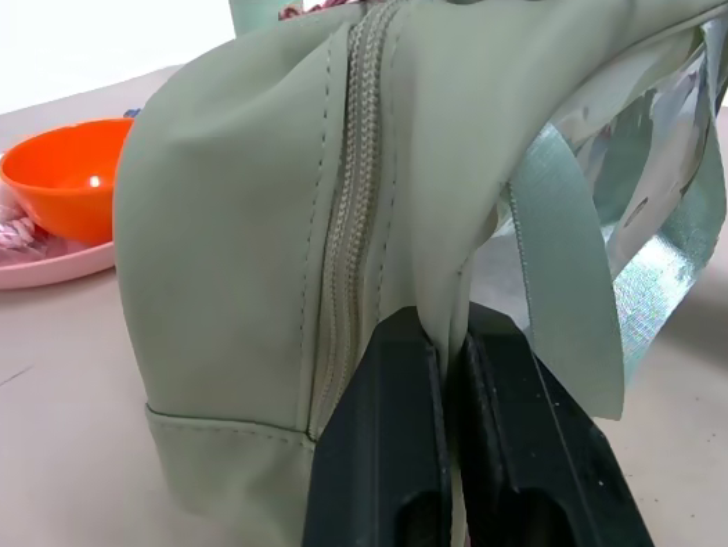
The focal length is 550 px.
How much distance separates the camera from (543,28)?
9.5 centimetres

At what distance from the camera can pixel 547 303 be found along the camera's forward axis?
100 millimetres

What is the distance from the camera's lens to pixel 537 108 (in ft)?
0.283

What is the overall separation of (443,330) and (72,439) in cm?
19.9

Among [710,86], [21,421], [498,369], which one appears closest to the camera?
[498,369]

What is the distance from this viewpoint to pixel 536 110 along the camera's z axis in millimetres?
86

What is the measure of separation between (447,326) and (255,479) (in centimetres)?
7.5

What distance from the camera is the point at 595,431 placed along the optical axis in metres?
0.063

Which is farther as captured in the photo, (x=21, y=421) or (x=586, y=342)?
(x=21, y=421)

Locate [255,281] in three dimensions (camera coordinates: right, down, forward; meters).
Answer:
(-0.022, 0.002, 0.113)

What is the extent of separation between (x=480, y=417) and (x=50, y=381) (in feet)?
0.810

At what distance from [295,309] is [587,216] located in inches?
2.30

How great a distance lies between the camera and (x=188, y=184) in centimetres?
11.1

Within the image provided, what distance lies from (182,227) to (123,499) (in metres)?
0.133

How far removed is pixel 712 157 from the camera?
19.6 cm

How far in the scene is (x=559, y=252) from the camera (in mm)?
96

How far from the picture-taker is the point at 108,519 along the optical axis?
0.623 ft

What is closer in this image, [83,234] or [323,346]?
[323,346]

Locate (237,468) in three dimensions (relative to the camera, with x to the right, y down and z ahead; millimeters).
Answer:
(-31, 48, 132)

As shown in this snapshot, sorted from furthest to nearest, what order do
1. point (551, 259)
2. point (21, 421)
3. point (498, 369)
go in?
point (21, 421)
point (551, 259)
point (498, 369)

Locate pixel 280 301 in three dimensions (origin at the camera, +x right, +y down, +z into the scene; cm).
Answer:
(-1.7, 0.6, 11.2)

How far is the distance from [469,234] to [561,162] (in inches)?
0.94

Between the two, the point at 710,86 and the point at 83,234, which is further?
the point at 83,234
